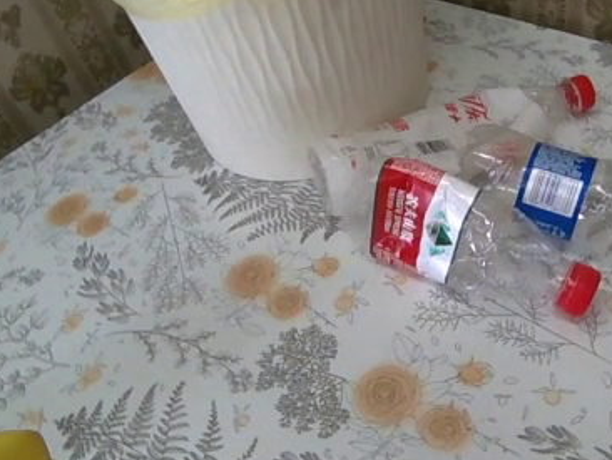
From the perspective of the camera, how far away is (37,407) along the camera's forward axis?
18.43 inches

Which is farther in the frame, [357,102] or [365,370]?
[357,102]

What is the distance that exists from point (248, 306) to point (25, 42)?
454 millimetres

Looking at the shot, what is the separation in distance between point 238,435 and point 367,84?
0.270m

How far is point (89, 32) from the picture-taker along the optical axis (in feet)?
2.561

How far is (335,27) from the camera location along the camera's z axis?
0.452 m

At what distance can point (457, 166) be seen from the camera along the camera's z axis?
481mm

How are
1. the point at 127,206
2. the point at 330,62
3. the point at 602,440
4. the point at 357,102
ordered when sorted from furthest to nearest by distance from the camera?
1. the point at 127,206
2. the point at 357,102
3. the point at 330,62
4. the point at 602,440

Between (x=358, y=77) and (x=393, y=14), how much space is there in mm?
54

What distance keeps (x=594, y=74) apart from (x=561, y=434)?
339 mm

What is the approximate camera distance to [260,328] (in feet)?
1.515

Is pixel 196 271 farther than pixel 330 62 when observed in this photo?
Yes

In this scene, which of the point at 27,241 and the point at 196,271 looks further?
the point at 27,241

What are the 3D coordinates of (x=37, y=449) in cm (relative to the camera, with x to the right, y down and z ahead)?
(-3.8, 3.1, 9.6)

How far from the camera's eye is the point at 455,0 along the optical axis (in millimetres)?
698

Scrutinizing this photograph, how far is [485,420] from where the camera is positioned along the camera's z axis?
371 millimetres

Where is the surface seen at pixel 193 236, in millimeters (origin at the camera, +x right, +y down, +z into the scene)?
(-91, 5, 544)

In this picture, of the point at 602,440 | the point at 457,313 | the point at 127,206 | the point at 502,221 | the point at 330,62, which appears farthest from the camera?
the point at 127,206

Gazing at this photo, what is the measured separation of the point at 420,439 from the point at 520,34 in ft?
1.389

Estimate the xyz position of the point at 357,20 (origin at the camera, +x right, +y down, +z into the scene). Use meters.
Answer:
(0.036, -0.148, 0.458)

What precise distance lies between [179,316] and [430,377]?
7.57 inches

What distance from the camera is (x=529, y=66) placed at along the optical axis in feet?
1.907

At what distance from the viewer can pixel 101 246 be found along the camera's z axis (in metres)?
0.566
